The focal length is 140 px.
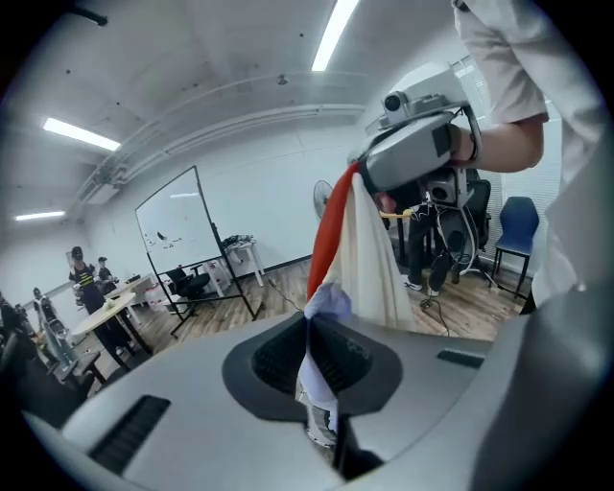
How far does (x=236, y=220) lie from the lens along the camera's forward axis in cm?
255.6

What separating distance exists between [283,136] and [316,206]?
155.3cm

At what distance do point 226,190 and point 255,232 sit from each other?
973mm

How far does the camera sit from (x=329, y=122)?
2.532m

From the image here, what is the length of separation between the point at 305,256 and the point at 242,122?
270.4 cm

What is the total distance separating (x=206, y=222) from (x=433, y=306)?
85.51 inches

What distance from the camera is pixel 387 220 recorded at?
2.310 meters

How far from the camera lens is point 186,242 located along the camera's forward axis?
4.005 ft

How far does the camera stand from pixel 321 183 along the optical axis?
248.7cm

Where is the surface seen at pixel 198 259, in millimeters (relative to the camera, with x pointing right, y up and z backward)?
(-1079, -168, -1263)

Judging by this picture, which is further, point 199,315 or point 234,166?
point 234,166

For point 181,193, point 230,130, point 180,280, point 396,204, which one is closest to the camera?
point 396,204

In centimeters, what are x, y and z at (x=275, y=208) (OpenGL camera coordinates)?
(-55.2, 64.6, -265.4)

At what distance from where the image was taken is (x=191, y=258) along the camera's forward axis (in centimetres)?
126.4

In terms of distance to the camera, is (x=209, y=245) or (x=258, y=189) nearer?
(x=209, y=245)

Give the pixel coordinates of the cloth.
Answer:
(357, 250)

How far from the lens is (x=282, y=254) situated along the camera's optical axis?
2.850 meters

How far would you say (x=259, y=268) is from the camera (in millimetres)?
2745
